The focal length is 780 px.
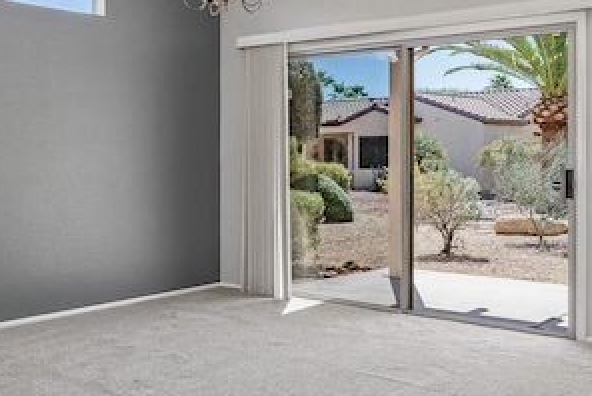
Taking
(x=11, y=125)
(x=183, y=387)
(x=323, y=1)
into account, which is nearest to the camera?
(x=183, y=387)

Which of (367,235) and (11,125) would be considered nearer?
(11,125)

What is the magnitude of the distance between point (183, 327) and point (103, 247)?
107cm

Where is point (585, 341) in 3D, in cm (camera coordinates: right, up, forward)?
(185, -92, 527)

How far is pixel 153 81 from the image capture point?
6429 mm

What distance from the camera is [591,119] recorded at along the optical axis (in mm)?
5230

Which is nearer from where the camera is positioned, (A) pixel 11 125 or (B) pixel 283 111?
(A) pixel 11 125

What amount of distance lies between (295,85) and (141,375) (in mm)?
3216

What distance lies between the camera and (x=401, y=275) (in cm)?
616

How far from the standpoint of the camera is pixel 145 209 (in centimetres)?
641

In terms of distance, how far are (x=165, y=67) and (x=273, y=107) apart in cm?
98

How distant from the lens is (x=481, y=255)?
587cm

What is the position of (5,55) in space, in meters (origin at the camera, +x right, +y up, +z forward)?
(-2.05, 1.01, 5.30)

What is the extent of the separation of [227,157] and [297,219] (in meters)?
0.90

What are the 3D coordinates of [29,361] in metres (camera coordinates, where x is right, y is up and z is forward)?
(-1.56, -0.95, 4.46)

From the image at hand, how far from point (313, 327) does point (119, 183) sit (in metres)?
1.94

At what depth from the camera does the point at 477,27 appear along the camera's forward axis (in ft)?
18.3

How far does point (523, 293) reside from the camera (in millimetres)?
5777

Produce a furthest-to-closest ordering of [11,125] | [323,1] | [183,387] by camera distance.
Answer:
[323,1] → [11,125] → [183,387]

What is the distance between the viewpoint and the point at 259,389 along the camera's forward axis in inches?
160

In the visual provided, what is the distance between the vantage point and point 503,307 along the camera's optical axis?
580 centimetres

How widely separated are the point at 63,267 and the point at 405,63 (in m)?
3.02

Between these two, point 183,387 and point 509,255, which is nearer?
point 183,387
